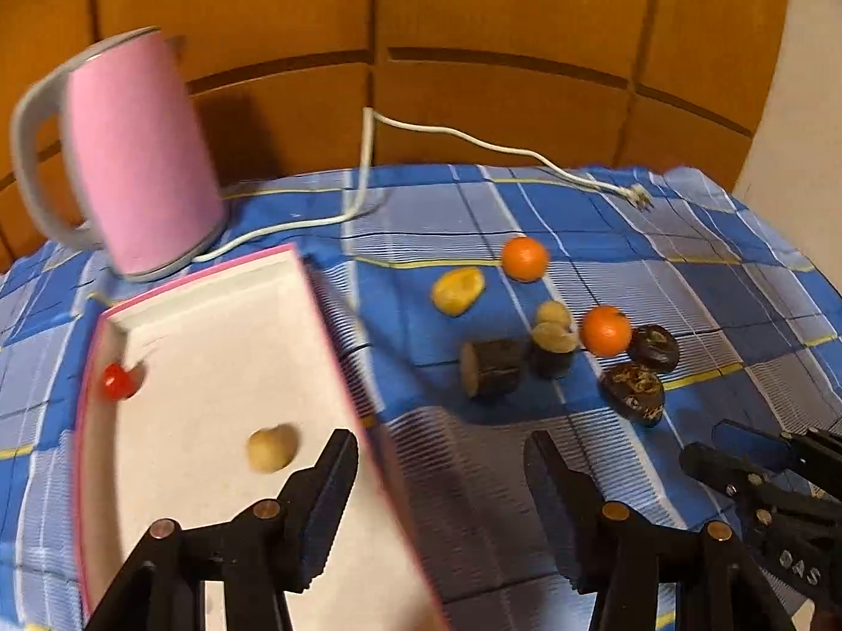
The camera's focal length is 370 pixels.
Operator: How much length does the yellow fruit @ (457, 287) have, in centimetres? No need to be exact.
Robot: 4
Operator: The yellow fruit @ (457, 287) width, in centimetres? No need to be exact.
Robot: 3
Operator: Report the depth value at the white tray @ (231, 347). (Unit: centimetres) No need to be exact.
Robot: 24
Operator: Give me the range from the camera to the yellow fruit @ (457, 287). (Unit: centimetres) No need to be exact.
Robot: 26
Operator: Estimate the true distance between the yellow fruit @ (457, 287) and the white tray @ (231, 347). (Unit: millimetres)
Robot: 169
